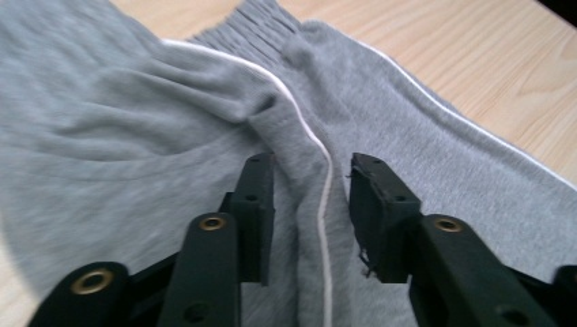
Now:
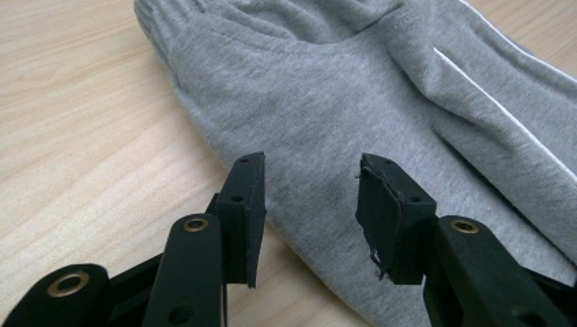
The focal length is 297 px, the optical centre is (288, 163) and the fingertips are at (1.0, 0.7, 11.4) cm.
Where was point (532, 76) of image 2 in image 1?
[455, 135]
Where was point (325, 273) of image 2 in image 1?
out of view
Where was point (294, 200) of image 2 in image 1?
out of view
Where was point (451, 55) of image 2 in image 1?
[367, 115]
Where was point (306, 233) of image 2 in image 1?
out of view
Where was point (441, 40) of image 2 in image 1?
[357, 99]
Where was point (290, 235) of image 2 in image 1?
out of view
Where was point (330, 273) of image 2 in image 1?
out of view
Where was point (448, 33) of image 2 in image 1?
[365, 90]
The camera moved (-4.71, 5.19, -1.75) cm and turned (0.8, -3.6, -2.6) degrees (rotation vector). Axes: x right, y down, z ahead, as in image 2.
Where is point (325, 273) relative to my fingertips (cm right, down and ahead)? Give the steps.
Match in image 1: out of view, so can't triangulate
Depth by eye ≈ 10.7 cm
Right of the camera = (x − centre x) × depth / focal length = (325 − 288) × 10.7 / 297 = 1.3 cm
Down from the camera = (y − centre y) × depth / focal length = (273 − 163) × 10.7 / 297 = 4.0 cm
Offset = (right, down, depth) − fingertips = (1.3, 4.0, 10.7) − (1.0, 0.7, 11.4) = (0.3, 3.3, -0.7) cm
Would closing now pinch that exact spot? no
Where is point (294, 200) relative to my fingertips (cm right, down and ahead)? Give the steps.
Match in image 1: out of view, so can't triangulate
Depth by eye ≈ 11.7 cm
Right of the camera = (x − centre x) × depth / focal length = (294 − 288) × 11.7 / 297 = 0.2 cm
Down from the camera = (y − centre y) × depth / focal length = (200 − 163) × 11.7 / 297 = 1.5 cm
Offset = (right, down, depth) − fingertips = (0.2, 1.5, 11.7) − (1.0, 0.7, 11.4) = (-0.8, 0.8, 0.3) cm
Would closing now pinch that exact spot? yes
